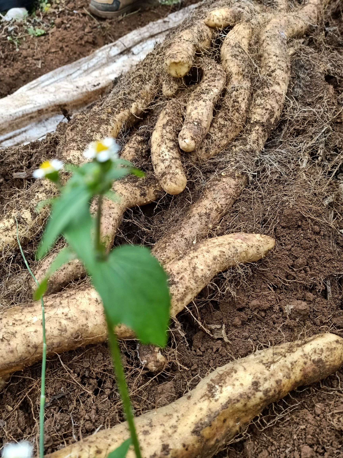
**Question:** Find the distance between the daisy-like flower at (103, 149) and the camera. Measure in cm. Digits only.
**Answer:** 20.4

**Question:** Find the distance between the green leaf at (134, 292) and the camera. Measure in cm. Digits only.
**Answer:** 21.4

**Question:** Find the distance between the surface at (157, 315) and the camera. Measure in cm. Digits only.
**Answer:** 21.6

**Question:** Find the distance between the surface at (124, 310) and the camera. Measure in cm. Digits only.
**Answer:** 20.8

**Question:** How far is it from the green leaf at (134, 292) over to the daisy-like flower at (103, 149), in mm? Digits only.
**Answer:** 58

